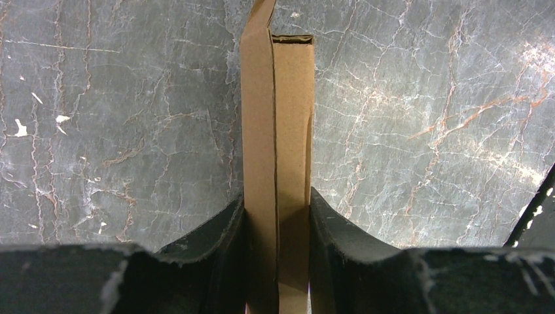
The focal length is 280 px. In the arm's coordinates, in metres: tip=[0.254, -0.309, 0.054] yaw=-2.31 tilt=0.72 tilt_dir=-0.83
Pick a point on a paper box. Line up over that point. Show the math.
Paper box: pixel (275, 117)
Going straight down, the gripper lands at: (278, 193)
Gap right in the picture: about -0.003 m
Gap up in the picture: about 0.040 m
Picture right, in the arm's axes = (cos(yaw), sin(yaw)) = (cos(-2.31), sin(-2.31)) = (-0.674, -0.739)
Picture up, in the arm's axes = (-sin(yaw), cos(yaw)) = (0.739, -0.674)
Move = gap right * picture right + gap up * picture up = -0.003 * (-0.674, -0.739) + 0.040 * (0.739, -0.674) = (0.032, -0.025) m
Target = tip + move = (0.254, -0.309) + (0.032, -0.025) = (0.286, -0.334) m
Length of the move = sqrt(0.032^2 + (-0.025)^2) = 0.041 m
Lined up to begin with (within 0.02 m)? 0.041 >= 0.02, so no
